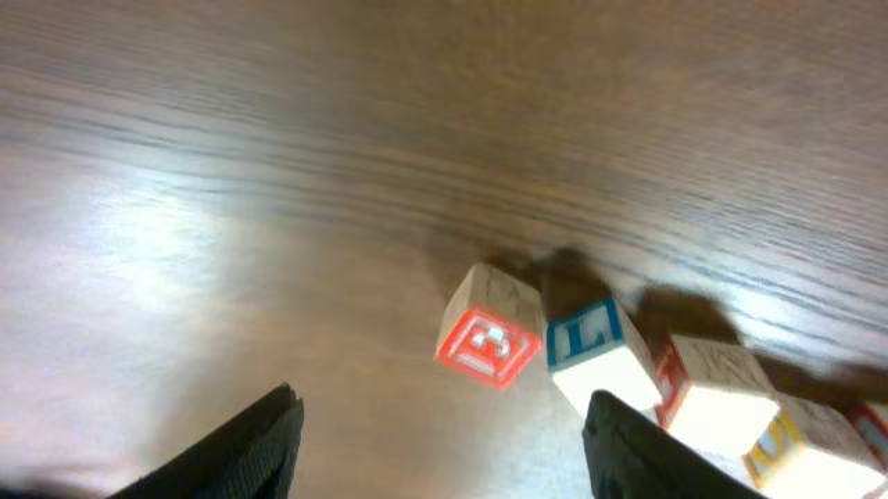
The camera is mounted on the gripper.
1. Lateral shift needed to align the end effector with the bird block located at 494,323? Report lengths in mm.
right: 19
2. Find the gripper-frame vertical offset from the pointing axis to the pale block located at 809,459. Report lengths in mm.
down: 70
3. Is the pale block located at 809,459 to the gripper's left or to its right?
right
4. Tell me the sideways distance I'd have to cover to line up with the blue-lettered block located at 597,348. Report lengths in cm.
right: 5.6
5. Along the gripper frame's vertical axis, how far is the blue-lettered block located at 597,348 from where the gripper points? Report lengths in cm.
down: 2.8
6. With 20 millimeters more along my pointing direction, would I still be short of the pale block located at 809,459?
Yes
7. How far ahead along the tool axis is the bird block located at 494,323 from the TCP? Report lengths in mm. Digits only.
61
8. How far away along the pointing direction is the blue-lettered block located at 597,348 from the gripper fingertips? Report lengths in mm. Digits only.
60
